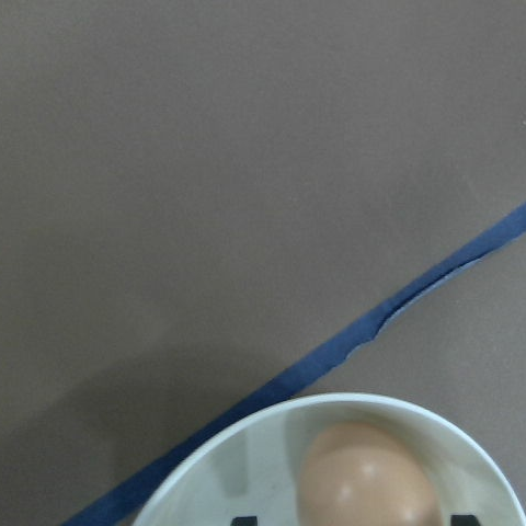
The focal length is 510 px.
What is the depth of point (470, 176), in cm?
20.4
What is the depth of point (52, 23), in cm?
17.0
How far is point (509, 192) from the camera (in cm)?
20.7
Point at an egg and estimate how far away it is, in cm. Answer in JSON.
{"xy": [359, 479], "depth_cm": 15.9}
